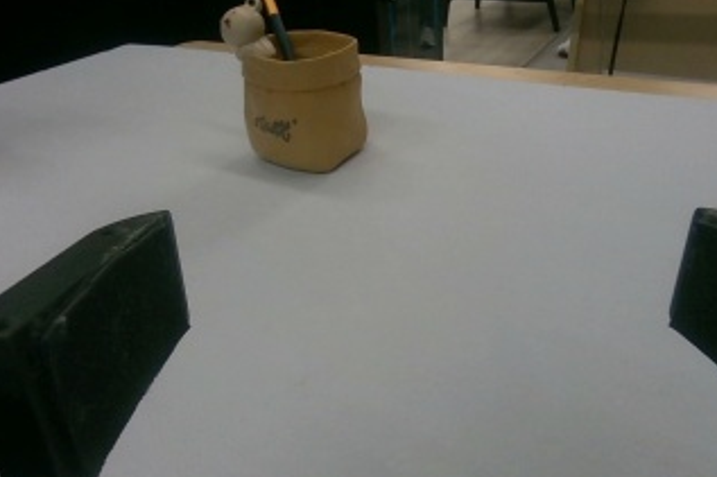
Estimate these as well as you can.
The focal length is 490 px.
Let me know the depth of the tan cup. (in mm) Answer: 313 mm
What gripper opening do I need for the tan cup? (in mm) Answer: 77 mm
